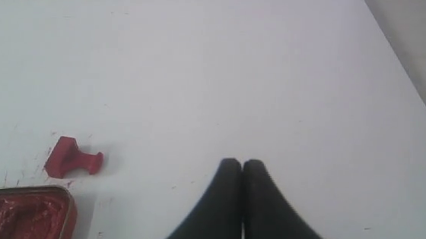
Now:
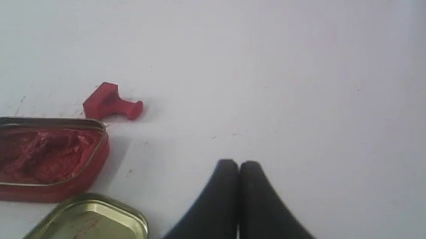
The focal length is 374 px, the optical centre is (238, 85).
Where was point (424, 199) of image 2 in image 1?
[352, 237]
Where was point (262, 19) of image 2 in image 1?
[211, 34]
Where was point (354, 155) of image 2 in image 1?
[296, 195]
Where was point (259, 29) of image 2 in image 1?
[208, 48]
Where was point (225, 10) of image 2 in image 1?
[173, 22]
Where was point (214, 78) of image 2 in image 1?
[169, 114]
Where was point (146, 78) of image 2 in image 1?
[102, 119]
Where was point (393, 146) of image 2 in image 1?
[329, 184]
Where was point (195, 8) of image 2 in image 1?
[142, 21]
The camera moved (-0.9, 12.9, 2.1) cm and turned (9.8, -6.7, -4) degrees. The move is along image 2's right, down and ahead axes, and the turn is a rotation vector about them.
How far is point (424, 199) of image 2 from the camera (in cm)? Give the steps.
In image 1: (352, 237)
Lens distortion: small
With the camera's turn undone = (352, 237) rotated by (-9.8, 6.7, 4) degrees = (401, 338)
Shift in y = 338 - 199 = 139 px
Pixels from centre = 338 - 85 = 253 px
Depth = (focal length * move down - pixels from centre * move ahead) / shift = (374 * 12.9 - 253 * 2.1) / 139 = (4824.6 - 531.3) / 139 = 4293.3 / 139 = 30.9 cm
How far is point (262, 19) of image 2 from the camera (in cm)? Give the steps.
In image 1: (211, 34)
Lens distortion: small
With the camera's turn undone = (211, 34) rotated by (-9.8, 6.7, 4) degrees = (256, 98)
Shift in y = 98 - 19 = 79 px
Pixels from centre = 98 - 85 = 13 px
Depth = (focal length * move down - pixels from centre * move ahead) / shift = (374 * 12.9 - 13 * 2.1) / 79 = (4824.6 - 27.3) / 79 = 4797.3 / 79 = 60.7 cm
